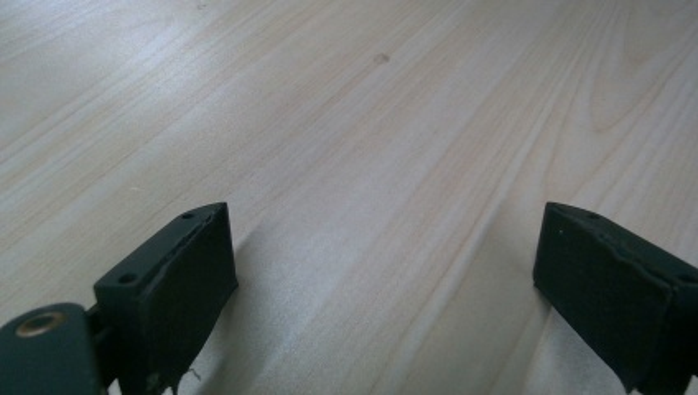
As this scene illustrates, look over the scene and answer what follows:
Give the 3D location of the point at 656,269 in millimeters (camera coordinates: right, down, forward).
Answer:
(53, 12, 61)

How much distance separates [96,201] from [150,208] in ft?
0.060

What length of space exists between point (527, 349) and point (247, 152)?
0.103 metres

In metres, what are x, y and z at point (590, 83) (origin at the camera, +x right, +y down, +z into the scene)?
(0.093, -0.044, 0.137)

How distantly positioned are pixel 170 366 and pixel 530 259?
0.316 ft

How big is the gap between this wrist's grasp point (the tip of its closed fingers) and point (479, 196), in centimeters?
3.3

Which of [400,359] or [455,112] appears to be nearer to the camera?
[400,359]

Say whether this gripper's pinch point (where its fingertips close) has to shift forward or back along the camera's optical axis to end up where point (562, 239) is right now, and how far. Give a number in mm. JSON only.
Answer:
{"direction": "back", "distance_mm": 33}

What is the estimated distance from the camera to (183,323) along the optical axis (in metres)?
0.069

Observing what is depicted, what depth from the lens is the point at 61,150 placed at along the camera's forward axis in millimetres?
123

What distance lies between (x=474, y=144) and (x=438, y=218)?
1.28 inches

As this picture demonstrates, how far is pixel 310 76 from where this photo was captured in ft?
0.457

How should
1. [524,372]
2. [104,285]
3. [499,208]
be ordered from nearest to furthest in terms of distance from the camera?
[104,285], [524,372], [499,208]

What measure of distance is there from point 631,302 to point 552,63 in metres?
0.112

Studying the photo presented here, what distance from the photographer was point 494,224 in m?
0.110

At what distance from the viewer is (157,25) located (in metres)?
0.152

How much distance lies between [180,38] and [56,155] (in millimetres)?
66

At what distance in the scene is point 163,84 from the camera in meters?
0.137

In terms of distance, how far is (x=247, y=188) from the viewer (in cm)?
11.7

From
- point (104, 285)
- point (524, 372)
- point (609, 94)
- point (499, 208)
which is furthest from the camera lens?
point (609, 94)

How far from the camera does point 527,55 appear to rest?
0.144 meters

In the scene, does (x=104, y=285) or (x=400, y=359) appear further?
(x=400, y=359)

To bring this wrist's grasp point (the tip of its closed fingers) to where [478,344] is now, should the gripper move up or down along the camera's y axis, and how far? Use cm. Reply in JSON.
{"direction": "down", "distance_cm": 3.1}

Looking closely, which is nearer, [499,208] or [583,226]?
[583,226]

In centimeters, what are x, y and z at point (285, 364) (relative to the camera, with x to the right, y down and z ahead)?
(-1.7, 4.3, 9.3)

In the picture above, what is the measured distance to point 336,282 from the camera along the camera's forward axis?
0.336 ft

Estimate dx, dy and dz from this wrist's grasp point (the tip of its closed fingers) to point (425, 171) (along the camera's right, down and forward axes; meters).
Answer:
(0.016, -0.016, 0.006)
